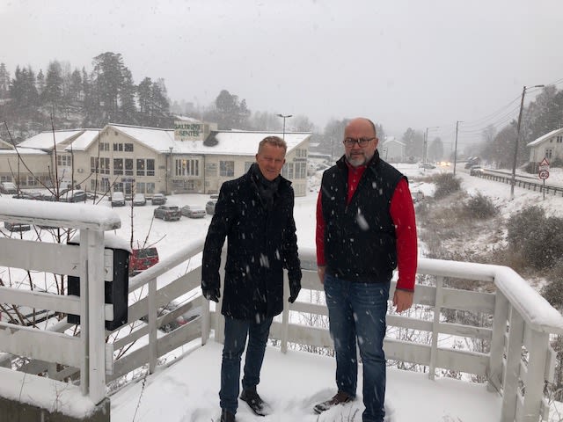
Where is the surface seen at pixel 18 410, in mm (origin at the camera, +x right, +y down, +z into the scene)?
(-1605, 1218, 2592)

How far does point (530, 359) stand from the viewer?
2.50 metres

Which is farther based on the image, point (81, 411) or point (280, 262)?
point (280, 262)

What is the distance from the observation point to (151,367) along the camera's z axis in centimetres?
387

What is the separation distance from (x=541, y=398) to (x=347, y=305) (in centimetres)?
130

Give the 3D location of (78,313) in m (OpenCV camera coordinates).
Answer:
(-1.19, 0.60, 2.48)

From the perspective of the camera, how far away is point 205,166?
41.8m

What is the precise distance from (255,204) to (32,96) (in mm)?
73329

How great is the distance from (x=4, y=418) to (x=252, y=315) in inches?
64.7

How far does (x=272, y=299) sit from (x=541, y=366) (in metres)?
1.69

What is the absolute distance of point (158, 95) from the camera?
64000mm

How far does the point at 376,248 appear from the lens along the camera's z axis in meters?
2.91

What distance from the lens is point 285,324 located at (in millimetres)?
3998

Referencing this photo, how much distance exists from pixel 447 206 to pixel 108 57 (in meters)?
58.8

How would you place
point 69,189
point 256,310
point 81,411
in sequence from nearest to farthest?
point 81,411 < point 256,310 < point 69,189

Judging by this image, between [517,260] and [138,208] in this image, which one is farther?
[138,208]

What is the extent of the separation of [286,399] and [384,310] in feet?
3.70

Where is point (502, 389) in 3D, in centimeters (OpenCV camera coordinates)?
(174, 141, 333)

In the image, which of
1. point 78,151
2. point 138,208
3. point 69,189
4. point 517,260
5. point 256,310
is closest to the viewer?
point 256,310

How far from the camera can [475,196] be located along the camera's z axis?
3027 centimetres

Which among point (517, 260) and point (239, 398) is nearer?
point (239, 398)

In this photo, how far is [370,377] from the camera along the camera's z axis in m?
2.95

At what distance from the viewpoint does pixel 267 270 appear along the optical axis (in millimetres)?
2945
